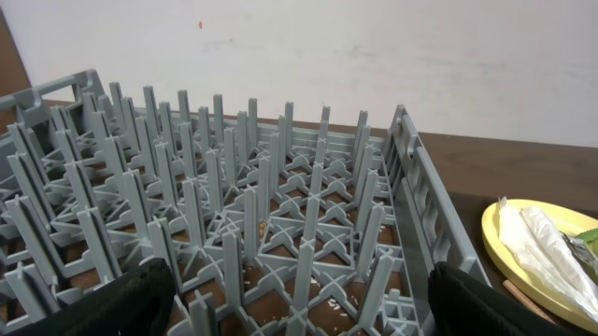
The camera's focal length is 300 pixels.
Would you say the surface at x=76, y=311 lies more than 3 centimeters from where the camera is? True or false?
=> True
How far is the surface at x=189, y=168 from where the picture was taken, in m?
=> Approximately 0.394 meters
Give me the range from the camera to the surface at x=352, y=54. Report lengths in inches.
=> Approximately 21.6 inches
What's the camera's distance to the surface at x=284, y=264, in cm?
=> Approximately 29.1 centimeters
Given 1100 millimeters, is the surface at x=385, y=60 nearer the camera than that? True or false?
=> True
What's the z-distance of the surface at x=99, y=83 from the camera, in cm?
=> Approximately 47.4 centimeters
